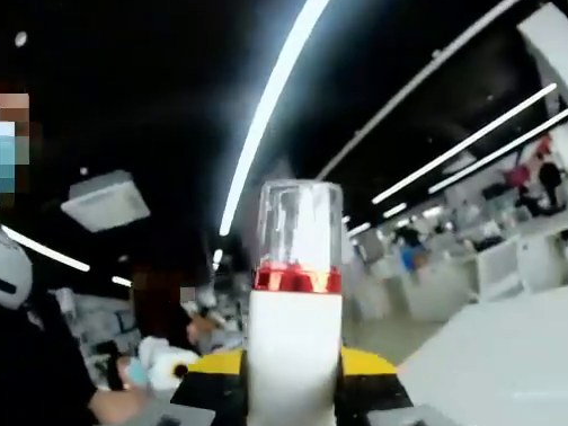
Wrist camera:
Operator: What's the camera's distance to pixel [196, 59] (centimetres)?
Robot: 157.8 cm
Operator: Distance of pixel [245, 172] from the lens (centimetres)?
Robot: 281.6 cm
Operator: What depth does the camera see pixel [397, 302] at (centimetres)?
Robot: 316.6 cm
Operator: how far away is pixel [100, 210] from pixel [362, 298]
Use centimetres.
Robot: 396.8 cm
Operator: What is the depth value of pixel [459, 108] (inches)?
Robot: 109.4 in
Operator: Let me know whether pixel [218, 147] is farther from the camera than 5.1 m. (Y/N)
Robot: N
